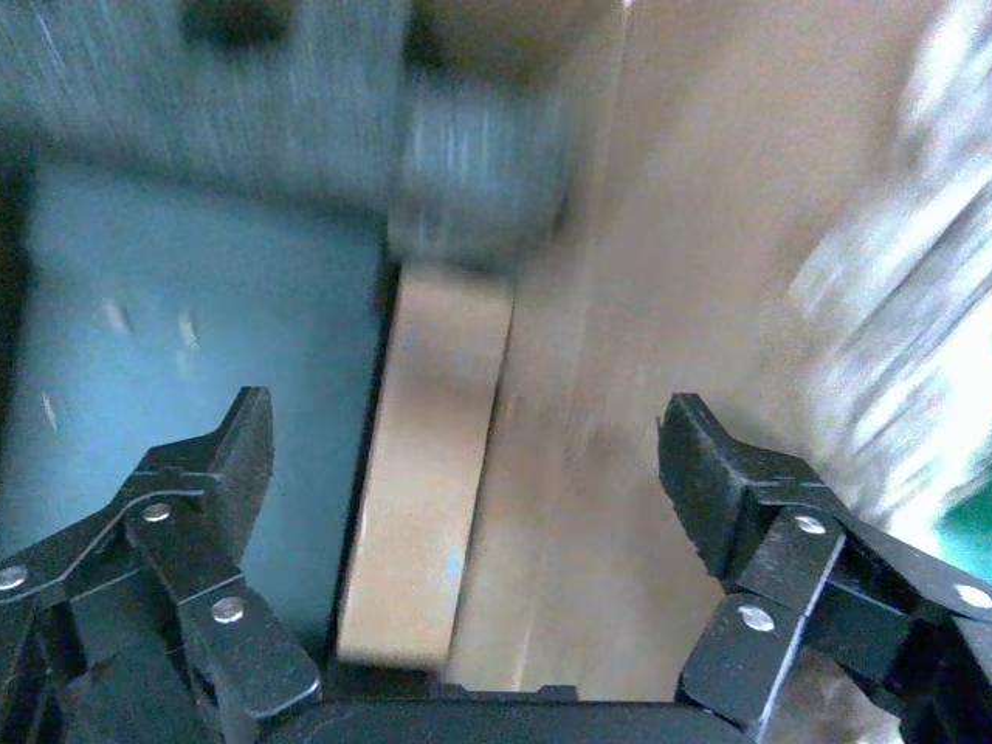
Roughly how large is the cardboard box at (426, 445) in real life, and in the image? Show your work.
Actual size ≈ 18.8 cm
Edge pixels: (387, 667), (457, 274)
Size in the image = √((457 - 387)² + (667 - 274)²) = 399 px
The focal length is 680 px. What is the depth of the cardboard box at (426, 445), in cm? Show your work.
Depth = focal length · actual size / size in the image = 680 · 18.8 / 399 = 32.0 cm
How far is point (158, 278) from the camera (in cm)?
32.8
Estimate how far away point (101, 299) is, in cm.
32.7
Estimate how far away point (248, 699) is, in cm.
7.1
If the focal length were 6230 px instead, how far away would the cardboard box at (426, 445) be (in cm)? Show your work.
Depth = focal length · actual size / size in the image = 6230 · 18.8 / 399 = 293.5 cm
